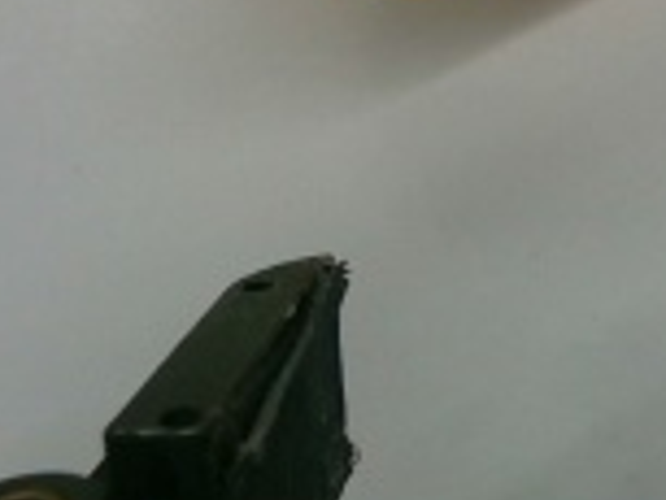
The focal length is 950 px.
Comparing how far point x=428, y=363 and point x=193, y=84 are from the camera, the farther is point x=193, y=84.
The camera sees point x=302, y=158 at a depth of 206 mm.
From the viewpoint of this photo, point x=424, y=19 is 220 mm away.
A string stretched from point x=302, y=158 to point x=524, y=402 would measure 74 mm.
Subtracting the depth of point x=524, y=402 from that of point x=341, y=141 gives 42 mm.
